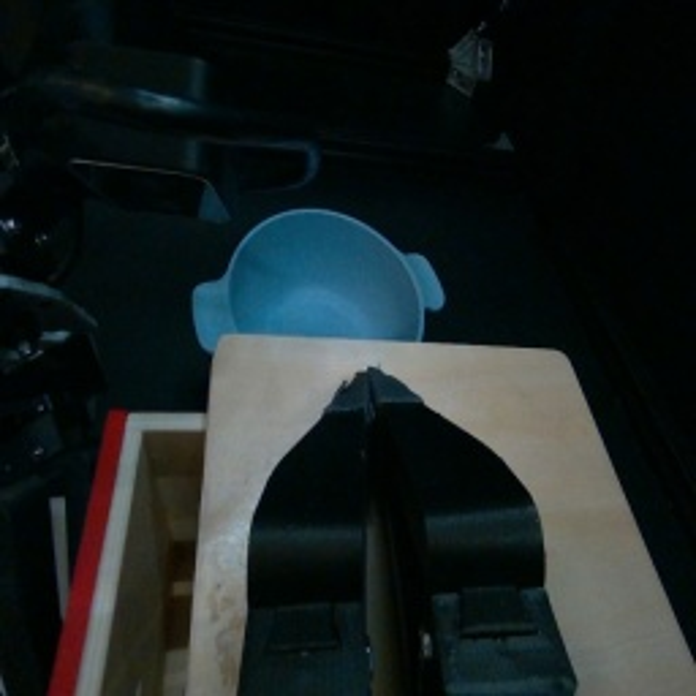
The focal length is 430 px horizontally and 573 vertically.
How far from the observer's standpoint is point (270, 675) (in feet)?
0.21

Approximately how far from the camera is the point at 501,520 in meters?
0.07

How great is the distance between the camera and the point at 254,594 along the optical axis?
0.236 ft

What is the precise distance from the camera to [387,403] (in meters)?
0.12

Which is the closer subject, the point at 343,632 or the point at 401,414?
the point at 343,632

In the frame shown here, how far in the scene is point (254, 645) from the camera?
69mm

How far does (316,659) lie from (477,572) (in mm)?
28

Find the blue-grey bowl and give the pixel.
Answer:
(316, 281)

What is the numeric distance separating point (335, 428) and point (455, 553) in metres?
0.04

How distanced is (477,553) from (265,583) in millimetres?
36

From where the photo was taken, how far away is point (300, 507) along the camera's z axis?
0.254 feet

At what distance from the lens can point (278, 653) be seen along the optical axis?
68mm

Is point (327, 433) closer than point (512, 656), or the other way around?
point (512, 656)

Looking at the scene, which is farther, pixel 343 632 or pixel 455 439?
pixel 455 439

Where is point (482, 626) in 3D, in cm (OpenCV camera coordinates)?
(2.2, 3.4, 6.9)

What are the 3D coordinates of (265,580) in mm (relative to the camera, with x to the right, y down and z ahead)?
(-14, 29, 72)

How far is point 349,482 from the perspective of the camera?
8.4 centimetres
